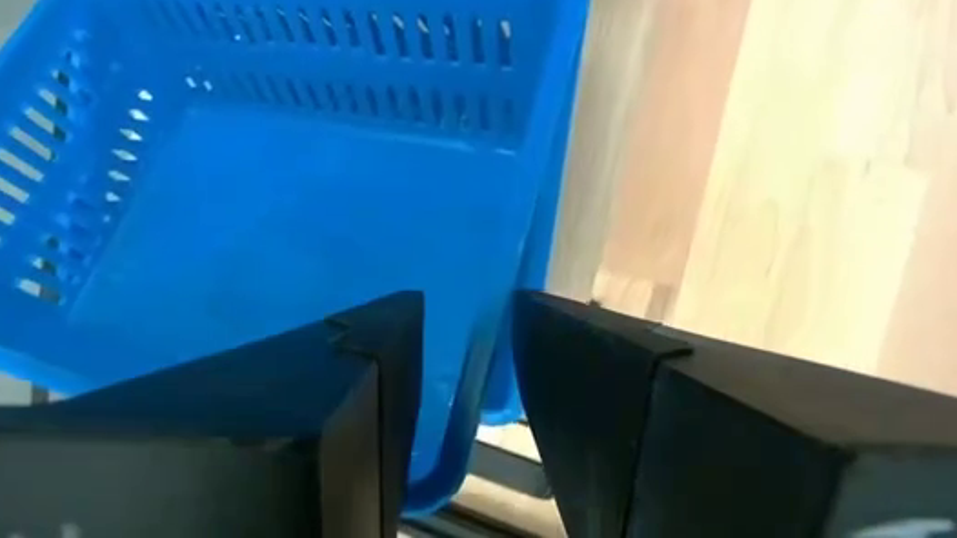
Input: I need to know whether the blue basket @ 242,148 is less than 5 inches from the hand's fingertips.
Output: nope
